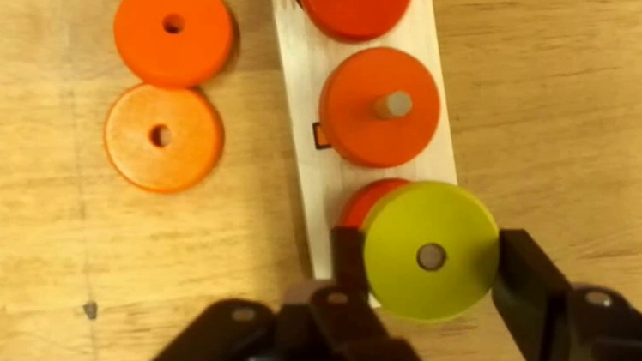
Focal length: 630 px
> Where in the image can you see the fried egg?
fried egg not found
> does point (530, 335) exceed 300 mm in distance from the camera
no
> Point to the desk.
(563, 46)
